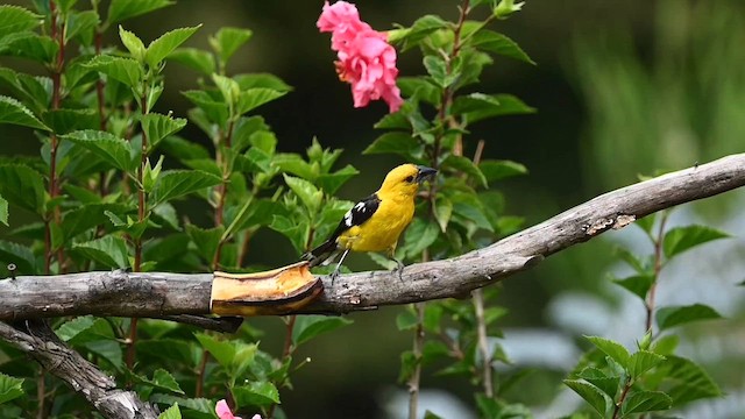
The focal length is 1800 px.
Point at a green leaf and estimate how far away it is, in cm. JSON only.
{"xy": [488, 106], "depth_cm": 233.9}
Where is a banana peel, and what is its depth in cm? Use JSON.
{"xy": [264, 291], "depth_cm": 205.4}
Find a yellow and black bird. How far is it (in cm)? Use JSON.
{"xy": [375, 218], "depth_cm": 217.5}
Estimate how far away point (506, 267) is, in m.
2.024
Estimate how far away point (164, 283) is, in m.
2.041
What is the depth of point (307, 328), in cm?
228.9
